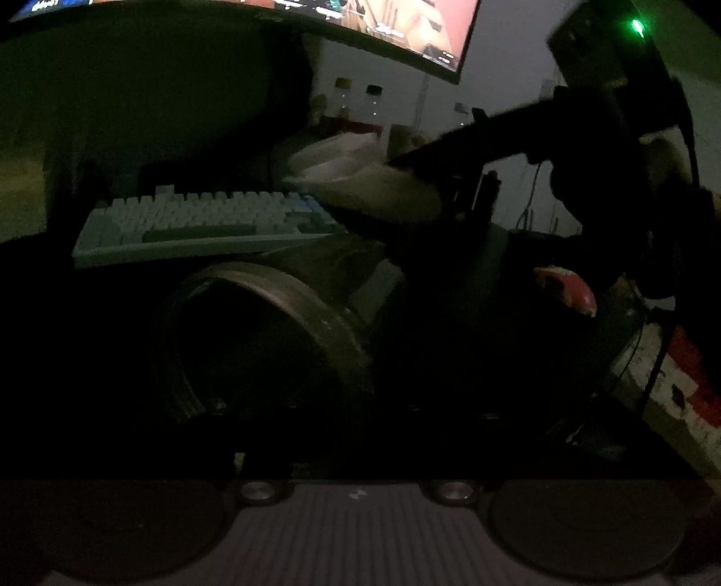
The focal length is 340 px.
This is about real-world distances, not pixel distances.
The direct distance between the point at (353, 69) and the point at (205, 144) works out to 312 mm.
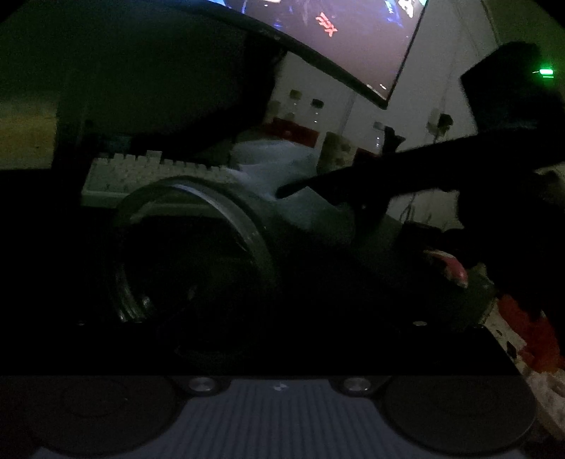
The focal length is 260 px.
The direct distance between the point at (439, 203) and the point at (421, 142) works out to 336 mm.
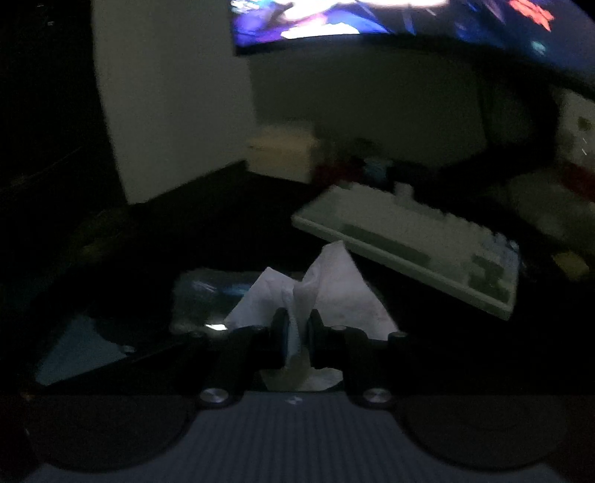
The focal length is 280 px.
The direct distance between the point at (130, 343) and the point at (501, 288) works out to 395 mm.
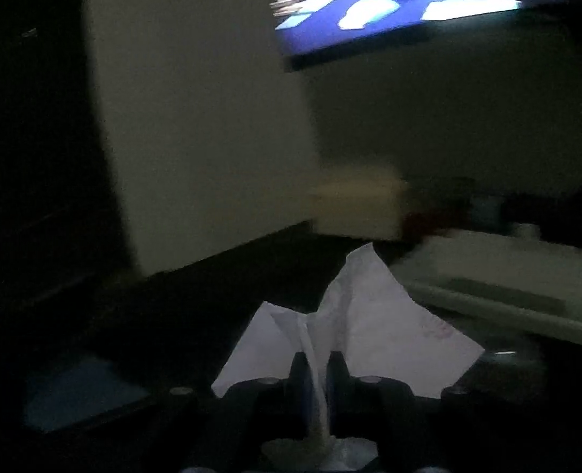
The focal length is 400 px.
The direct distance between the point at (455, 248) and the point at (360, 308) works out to 293 mm.
